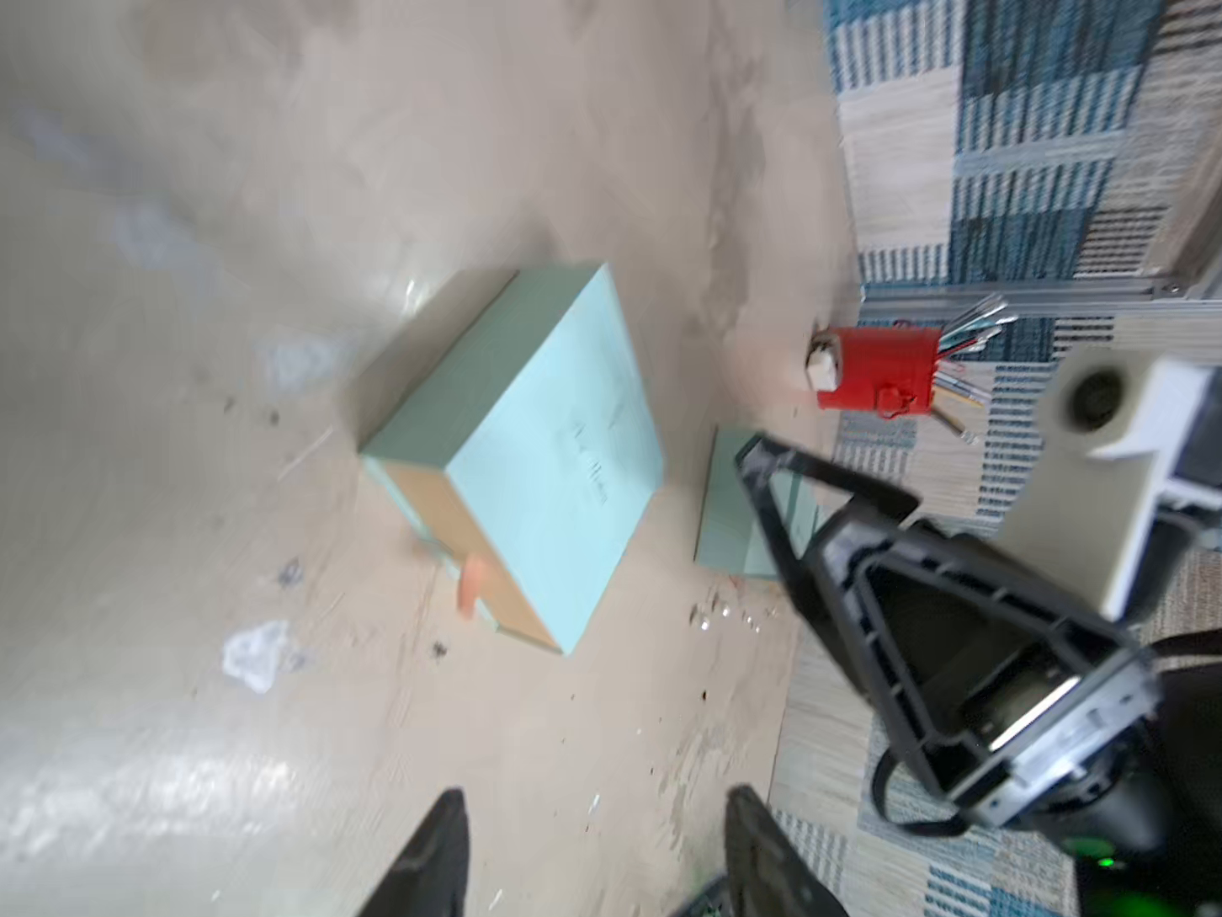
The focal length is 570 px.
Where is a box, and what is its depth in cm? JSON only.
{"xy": [554, 454], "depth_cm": 17.2}
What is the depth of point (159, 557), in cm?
11.6
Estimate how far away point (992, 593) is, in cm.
16.0
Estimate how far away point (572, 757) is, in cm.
27.2
